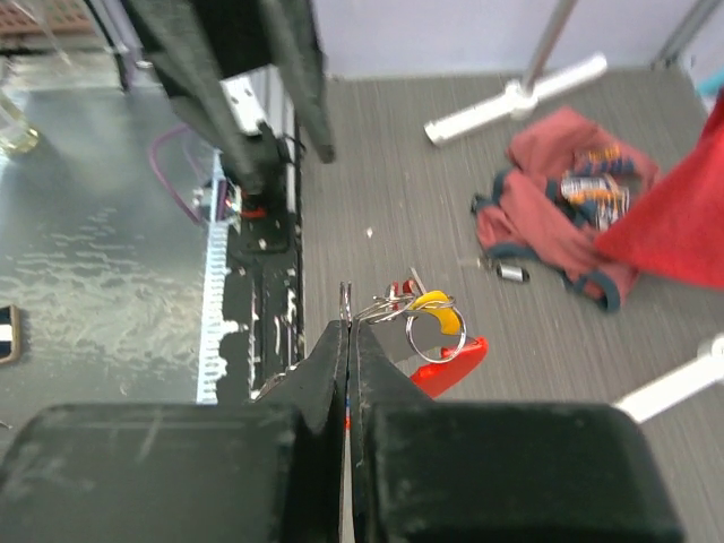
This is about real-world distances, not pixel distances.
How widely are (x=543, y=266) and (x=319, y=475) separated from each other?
64.7cm

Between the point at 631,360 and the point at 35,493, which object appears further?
the point at 631,360

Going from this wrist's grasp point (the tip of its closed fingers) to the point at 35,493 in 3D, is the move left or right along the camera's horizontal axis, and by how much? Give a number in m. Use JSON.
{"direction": "left", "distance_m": 0.020}

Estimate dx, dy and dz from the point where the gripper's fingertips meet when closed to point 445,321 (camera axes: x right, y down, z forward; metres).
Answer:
(0.034, -0.002, 0.008)

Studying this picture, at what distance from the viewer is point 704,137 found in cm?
36.6

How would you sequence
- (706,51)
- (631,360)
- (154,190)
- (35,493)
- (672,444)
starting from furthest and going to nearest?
1. (706,51)
2. (154,190)
3. (631,360)
4. (672,444)
5. (35,493)

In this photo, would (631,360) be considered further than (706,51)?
No

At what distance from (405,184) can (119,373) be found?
485 mm

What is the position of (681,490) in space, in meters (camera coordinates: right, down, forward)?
(0.383, 0.251, 0.517)

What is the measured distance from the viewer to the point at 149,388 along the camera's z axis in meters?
0.560

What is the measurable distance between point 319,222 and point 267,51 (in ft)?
1.522

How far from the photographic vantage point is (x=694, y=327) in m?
0.601

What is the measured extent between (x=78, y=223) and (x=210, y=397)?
34.5cm

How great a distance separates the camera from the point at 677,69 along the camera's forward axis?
813 mm

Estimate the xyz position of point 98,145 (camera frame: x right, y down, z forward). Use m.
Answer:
(-0.422, -0.216, 0.723)

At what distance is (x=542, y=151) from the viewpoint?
25.20 inches

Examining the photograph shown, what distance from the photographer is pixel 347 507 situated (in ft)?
0.269

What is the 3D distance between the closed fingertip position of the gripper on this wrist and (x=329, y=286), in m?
0.476

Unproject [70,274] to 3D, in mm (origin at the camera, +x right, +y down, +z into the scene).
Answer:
(-405, -3, 625)

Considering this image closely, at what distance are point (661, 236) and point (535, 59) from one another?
364mm

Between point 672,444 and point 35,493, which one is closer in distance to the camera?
point 35,493

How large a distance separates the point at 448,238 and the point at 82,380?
1.743ft

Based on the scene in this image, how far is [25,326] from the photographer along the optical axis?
593 millimetres

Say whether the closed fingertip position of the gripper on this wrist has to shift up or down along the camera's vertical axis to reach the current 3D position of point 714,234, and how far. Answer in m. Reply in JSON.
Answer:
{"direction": "up", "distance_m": 0.059}

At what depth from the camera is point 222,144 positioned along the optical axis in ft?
0.588

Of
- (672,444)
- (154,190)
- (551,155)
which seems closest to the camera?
(672,444)

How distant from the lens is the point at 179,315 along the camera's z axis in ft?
1.973
